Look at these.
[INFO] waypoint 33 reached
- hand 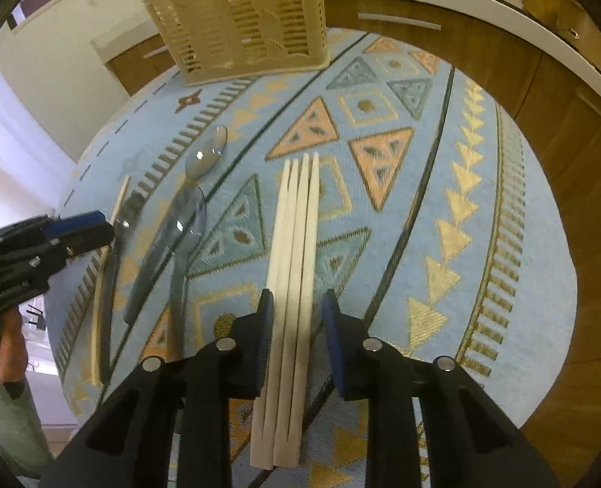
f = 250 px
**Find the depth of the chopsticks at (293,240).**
14.4 centimetres

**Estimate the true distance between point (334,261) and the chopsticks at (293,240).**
2.7 centimetres

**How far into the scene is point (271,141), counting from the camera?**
18.1 centimetres

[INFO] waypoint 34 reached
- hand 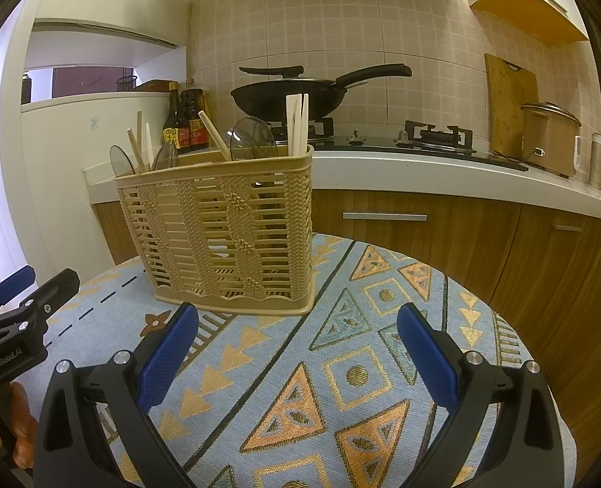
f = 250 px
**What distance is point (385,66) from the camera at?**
36.6 centimetres

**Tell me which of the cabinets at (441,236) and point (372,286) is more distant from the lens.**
the cabinets at (441,236)

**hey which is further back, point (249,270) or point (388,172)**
point (388,172)

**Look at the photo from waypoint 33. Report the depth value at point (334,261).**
13.9 centimetres

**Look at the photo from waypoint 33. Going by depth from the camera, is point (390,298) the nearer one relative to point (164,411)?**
no

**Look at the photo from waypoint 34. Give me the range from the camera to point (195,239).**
19.5 centimetres

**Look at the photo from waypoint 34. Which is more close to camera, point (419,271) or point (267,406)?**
point (267,406)

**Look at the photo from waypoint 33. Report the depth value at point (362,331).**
8.3 centimetres

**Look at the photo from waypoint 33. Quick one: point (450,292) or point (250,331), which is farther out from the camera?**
point (450,292)

